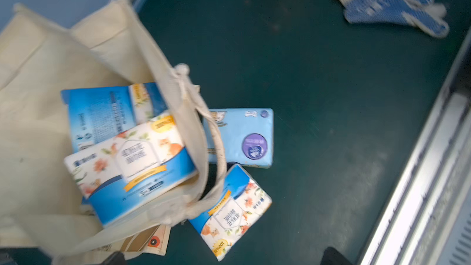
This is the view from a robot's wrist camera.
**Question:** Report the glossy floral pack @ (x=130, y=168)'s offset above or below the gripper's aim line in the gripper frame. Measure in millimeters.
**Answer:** down: 49 millimeters

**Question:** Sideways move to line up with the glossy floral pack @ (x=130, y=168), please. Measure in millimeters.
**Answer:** left: 109 millimeters

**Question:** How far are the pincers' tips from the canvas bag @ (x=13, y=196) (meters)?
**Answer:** 0.284 meters

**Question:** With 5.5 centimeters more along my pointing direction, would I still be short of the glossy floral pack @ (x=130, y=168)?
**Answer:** yes

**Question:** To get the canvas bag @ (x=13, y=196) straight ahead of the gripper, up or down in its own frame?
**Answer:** down

